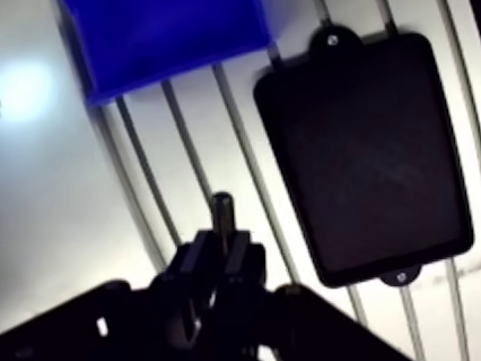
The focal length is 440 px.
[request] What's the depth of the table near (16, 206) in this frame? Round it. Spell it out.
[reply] Forty centimetres.
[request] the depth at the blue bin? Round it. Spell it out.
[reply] Thirty-four centimetres.
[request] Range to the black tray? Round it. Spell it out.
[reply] Thirty-six centimetres.
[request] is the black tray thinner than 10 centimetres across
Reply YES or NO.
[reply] NO.
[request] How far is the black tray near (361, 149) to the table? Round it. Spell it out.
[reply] Thirty-seven centimetres.
